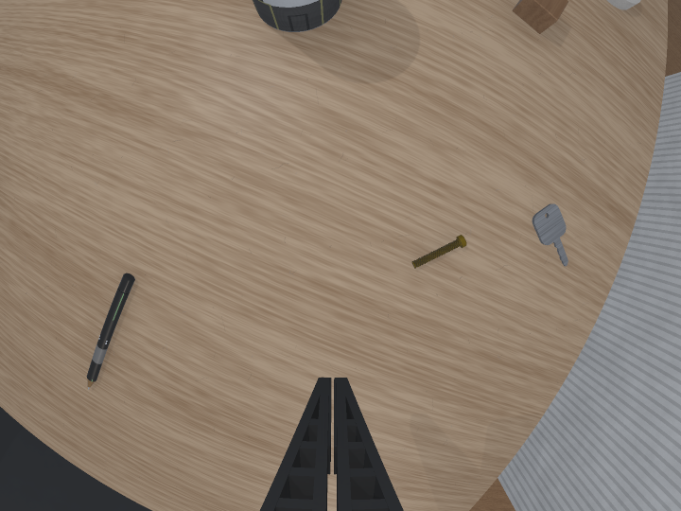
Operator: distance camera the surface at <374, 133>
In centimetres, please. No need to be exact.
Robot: About 23 centimetres.
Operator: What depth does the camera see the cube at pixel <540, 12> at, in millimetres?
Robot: About 194 millimetres.
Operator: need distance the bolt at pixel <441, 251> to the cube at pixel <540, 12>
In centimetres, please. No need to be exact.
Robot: About 21 centimetres.
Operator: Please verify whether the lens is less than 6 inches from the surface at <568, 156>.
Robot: No.
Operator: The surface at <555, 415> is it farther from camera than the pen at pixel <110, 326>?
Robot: Yes.
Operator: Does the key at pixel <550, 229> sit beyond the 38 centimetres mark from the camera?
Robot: No.
